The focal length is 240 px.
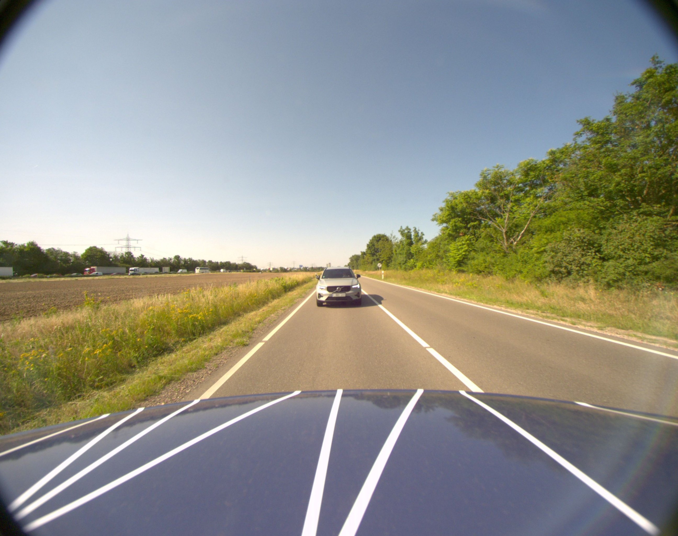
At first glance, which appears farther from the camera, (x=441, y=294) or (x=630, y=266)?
(x=441, y=294)

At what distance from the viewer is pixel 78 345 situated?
13.4ft

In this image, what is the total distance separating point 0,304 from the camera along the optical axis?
11356 millimetres

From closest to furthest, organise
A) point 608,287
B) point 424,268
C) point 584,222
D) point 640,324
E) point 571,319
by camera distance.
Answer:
1. point 640,324
2. point 571,319
3. point 608,287
4. point 584,222
5. point 424,268

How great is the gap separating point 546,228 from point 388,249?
115 feet

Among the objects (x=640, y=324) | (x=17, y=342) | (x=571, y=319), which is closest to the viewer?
(x=17, y=342)

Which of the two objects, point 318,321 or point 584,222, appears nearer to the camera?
point 318,321

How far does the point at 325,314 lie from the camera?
8606mm

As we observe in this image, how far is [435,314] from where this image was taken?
8.06 meters

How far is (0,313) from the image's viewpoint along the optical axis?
29.1 ft

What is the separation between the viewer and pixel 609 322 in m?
6.30

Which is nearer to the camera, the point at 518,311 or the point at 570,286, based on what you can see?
the point at 518,311

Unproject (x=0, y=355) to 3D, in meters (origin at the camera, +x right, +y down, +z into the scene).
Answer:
(-5.72, 1.43, 4.01)

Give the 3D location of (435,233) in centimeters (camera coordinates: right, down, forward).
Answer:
(957, -372, 2404)

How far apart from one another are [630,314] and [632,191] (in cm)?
421

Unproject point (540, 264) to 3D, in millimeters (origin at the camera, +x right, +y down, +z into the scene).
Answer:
(9295, -278, 11049)

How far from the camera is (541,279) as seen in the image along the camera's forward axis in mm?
10774

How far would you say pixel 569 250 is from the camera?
31.2 ft

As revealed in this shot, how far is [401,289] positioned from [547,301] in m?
8.97

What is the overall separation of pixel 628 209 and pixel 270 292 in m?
16.5

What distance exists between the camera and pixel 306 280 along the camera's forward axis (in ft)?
102

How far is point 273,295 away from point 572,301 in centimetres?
1391

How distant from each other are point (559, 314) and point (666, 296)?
2.46 meters
